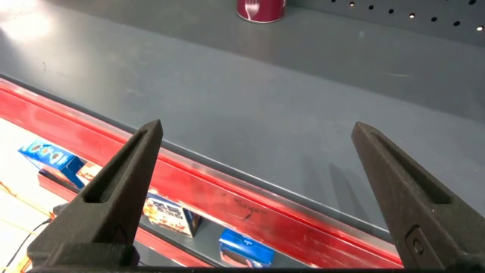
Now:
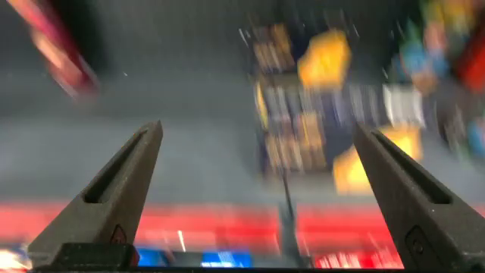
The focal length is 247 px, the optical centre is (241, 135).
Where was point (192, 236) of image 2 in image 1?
out of view
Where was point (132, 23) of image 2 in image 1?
out of view
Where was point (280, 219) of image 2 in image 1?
out of view
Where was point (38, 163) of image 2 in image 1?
[217, 93]
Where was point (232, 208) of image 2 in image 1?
out of view
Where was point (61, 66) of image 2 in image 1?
out of view
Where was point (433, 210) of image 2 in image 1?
on the gripper
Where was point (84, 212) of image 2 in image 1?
on the gripper
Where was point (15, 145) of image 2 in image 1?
[183, 57]
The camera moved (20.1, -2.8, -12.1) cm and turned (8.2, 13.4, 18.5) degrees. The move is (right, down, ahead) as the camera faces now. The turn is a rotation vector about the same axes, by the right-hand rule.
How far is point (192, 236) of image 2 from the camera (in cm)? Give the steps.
Match in image 1: out of view, so can't triangulate
Depth ≈ 28.3 cm
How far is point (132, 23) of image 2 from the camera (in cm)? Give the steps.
Match in image 1: out of view, so can't triangulate
Depth ≈ 44.3 cm
